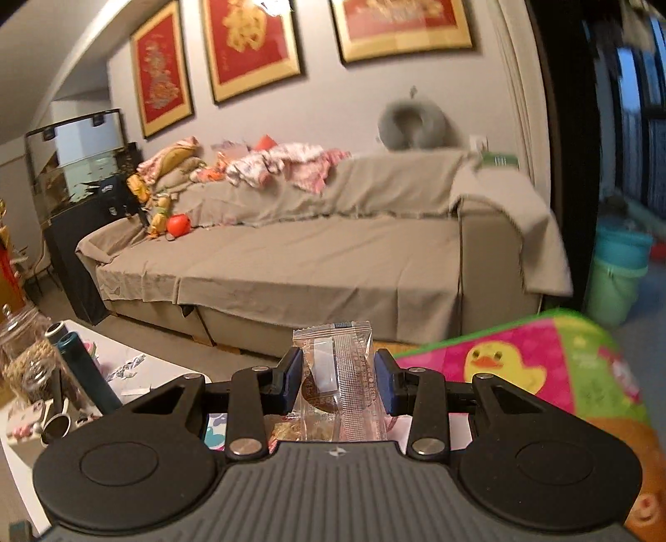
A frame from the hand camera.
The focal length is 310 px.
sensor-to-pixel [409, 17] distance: 106 cm
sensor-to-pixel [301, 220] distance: 145 cm
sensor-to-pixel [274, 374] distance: 10 cm
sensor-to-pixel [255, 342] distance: 119 cm
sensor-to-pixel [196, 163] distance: 185 cm
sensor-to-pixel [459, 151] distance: 119 cm
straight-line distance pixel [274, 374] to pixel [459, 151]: 135 cm
